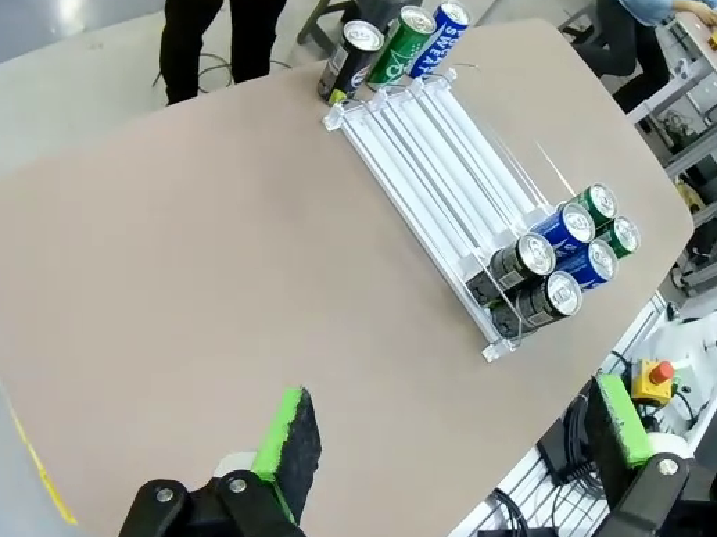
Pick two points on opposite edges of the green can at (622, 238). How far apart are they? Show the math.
Physical size ~ 4.9 cm
Endpoints: (607, 223), (634, 250)
Apparent size = sqrt((634 - 607)**2 + (250 - 223)**2) = 38 px
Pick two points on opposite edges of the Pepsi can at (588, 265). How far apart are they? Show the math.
Physical size ~ 4.7 cm
Endpoints: (580, 251), (600, 285)
Apparent size = sqrt((600 - 580)**2 + (285 - 251)**2) = 39 px
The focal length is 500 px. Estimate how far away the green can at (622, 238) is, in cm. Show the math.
Depth = focal length * physical size / apparent size = 500 * 4.9 / 38 = 64.5 cm
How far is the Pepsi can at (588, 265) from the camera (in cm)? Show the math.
Depth = focal length * physical size / apparent size = 500 * 4.7 / 39 = 60.3 cm
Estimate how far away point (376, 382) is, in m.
0.540
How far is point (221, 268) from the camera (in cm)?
50.6
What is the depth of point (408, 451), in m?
0.524
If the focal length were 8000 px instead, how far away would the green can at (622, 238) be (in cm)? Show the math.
Depth = focal length * physical size / apparent size = 8000 * 4.9 / 38 = 1031.6 cm
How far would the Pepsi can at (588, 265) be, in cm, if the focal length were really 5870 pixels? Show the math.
Depth = focal length * physical size / apparent size = 5870 * 4.7 / 39 = 707.4 cm
